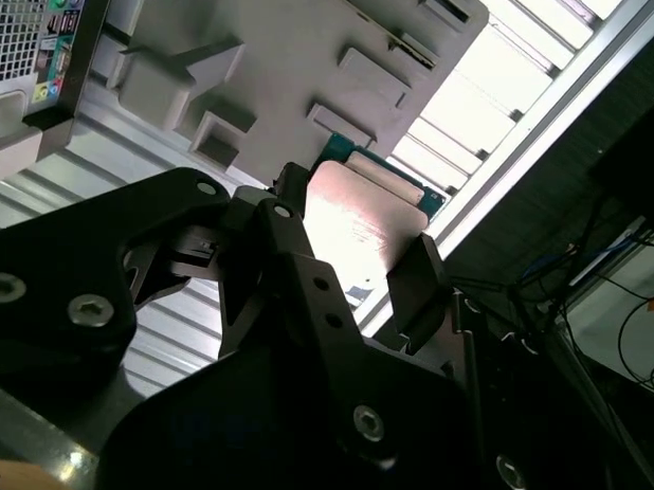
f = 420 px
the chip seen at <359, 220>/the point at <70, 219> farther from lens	the chip seen at <359, 220>
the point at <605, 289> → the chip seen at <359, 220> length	136.7 cm
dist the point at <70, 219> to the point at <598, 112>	133.7 cm
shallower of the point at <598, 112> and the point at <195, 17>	the point at <195, 17>
